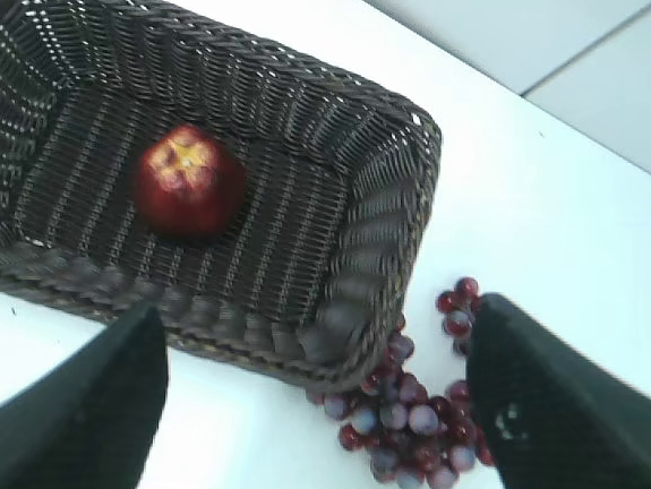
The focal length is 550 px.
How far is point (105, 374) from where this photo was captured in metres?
0.092

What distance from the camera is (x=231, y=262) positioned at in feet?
1.338

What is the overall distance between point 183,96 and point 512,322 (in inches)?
13.51

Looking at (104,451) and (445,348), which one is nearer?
(104,451)

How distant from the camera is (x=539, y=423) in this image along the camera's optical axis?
3.45 inches

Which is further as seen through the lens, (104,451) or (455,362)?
(455,362)

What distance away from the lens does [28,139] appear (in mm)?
383

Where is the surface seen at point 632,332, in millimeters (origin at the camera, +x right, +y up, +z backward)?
(250, -71, -458)

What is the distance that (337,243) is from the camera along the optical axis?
1.377ft

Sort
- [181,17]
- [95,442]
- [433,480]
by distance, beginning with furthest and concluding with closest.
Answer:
1. [433,480]
2. [181,17]
3. [95,442]

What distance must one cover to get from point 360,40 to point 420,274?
197 mm

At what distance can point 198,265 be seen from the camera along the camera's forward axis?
403 millimetres

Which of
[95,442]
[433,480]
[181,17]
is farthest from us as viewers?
[433,480]

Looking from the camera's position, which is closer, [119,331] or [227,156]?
[119,331]

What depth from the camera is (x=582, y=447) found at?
7.4 cm

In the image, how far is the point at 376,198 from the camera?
1.272 ft

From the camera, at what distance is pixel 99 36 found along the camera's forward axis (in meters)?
0.357

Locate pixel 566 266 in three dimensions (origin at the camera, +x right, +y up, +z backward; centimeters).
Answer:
(19.7, -1.8, -45.7)

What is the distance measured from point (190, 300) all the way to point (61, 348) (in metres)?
0.092

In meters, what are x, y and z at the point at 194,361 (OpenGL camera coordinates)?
(-0.093, -0.083, -0.397)

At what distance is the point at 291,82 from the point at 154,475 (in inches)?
10.90

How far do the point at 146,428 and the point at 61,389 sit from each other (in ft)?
0.091

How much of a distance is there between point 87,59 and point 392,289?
0.257 m
